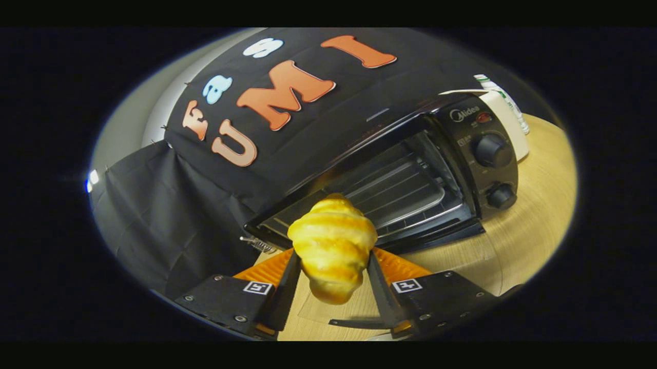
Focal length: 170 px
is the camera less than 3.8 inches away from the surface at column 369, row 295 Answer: no
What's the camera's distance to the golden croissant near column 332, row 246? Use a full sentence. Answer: In camera coordinates, the golden croissant near column 332, row 246 has a depth of 4.4 inches.
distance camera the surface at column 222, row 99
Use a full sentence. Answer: The surface at column 222, row 99 lies at roughly 23.4 inches from the camera.
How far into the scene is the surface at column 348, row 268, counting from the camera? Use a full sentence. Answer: Seen from the camera, the surface at column 348, row 268 lies at a depth of 4.2 inches.
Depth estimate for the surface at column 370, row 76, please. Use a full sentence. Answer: The range from the camera to the surface at column 370, row 76 is 19.6 inches.
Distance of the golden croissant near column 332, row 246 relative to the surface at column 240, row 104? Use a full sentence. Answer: The Euclidean distance from the surface at column 240, row 104 to the golden croissant near column 332, row 246 measures 34.0 inches.
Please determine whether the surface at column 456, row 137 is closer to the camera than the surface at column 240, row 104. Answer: yes
